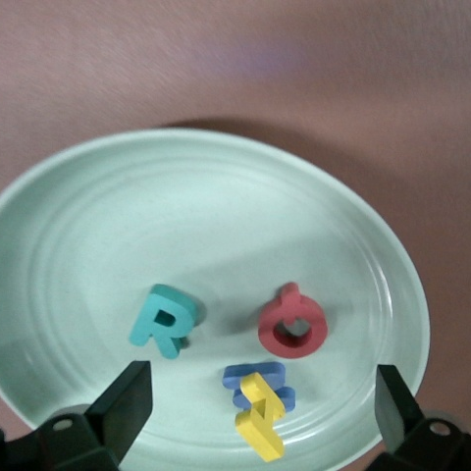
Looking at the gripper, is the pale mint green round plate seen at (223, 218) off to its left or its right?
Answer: Left
